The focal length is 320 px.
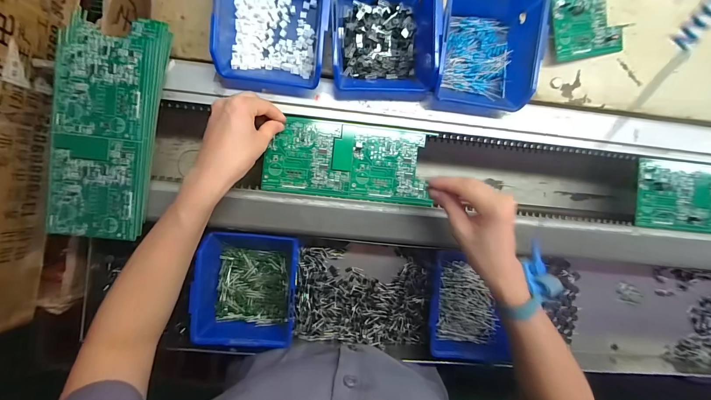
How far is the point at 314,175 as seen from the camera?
40.6cm

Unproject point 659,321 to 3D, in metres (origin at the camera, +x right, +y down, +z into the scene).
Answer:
(0.485, 0.195, 0.511)

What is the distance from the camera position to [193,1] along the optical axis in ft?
1.286

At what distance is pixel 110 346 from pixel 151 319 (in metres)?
0.038

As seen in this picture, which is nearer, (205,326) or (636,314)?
(205,326)

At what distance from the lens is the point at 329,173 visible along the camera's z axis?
1.339 ft

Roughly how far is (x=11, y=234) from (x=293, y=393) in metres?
0.387

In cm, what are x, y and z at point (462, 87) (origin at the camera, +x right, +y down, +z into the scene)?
(13.7, -14.5, 41.1)

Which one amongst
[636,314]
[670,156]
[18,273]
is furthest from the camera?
[636,314]

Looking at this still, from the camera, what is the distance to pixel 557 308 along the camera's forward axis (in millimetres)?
481

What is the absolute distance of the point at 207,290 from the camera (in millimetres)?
405

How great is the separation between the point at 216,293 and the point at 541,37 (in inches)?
19.98

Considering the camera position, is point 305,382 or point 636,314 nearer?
point 305,382

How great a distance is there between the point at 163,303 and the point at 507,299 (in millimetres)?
358

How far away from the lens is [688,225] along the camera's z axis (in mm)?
444

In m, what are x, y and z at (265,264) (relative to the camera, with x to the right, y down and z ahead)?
(-0.124, 0.088, 0.439)

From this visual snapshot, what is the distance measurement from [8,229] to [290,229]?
1.050 ft

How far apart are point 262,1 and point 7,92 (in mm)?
290

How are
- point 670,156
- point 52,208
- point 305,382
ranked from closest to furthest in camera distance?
1. point 305,382
2. point 52,208
3. point 670,156

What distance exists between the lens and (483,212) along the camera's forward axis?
0.303 meters

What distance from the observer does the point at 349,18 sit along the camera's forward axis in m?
0.391

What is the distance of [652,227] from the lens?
0.439m

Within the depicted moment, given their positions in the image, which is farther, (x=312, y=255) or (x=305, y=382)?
(x=312, y=255)
